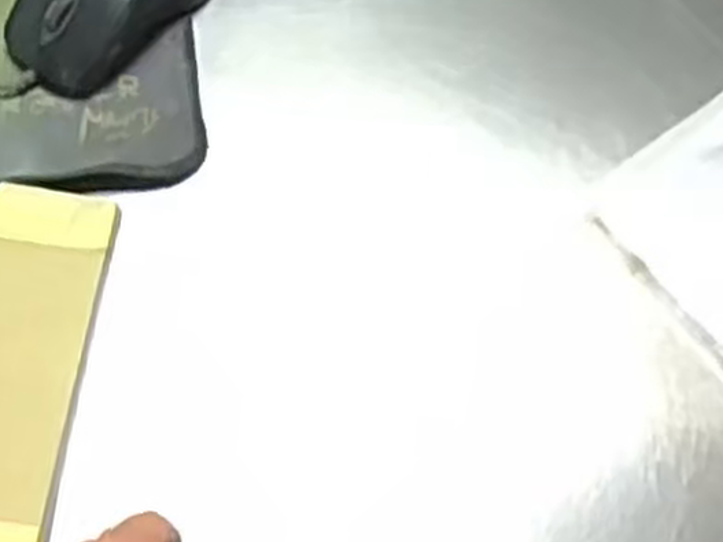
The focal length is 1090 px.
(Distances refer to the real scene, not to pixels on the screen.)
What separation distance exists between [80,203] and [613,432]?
0.742 ft

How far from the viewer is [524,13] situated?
0.505 metres

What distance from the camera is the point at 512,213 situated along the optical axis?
18.39 inches

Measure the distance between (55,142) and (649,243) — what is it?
248 millimetres

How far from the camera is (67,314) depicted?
0.411m

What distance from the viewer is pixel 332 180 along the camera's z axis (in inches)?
18.38

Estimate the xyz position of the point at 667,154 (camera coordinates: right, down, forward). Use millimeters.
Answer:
(126, -49, 471)

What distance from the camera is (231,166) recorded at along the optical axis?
459mm

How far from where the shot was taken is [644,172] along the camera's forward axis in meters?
0.468

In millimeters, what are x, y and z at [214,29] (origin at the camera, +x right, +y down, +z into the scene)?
(-66, -108, 478)

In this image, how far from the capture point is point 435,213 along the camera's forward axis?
1.536ft

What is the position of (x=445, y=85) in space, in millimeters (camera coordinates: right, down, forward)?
(36, -83, 488)

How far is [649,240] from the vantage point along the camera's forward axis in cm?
45.5

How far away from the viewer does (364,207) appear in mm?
466

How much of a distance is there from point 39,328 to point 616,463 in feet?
0.740

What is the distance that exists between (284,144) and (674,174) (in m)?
0.162
